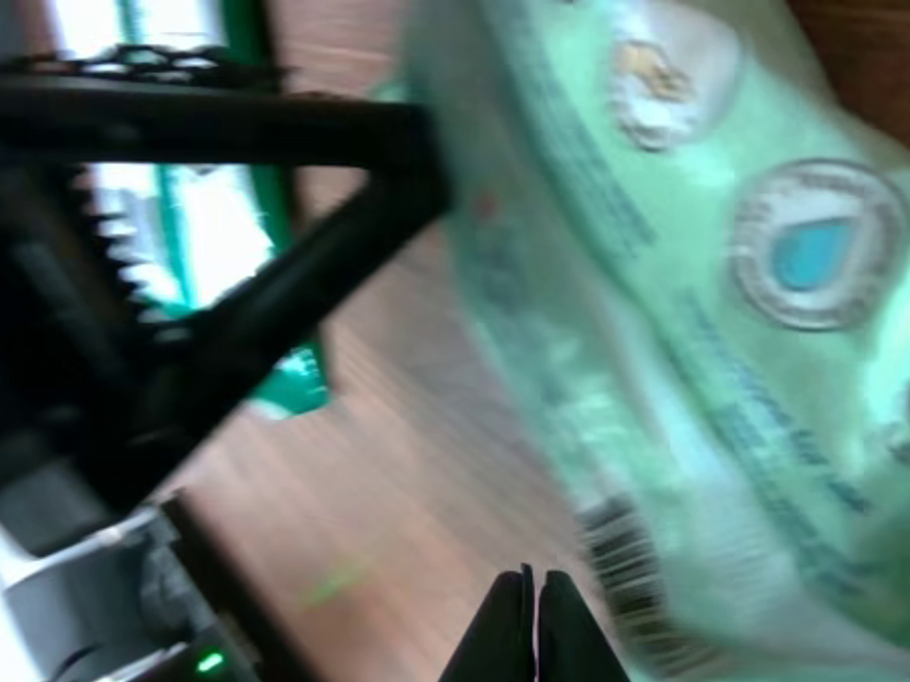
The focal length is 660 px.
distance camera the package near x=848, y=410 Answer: 76 millimetres
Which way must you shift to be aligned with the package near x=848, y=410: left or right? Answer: right
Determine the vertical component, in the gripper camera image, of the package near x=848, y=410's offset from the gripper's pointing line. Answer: up by 34 millimetres
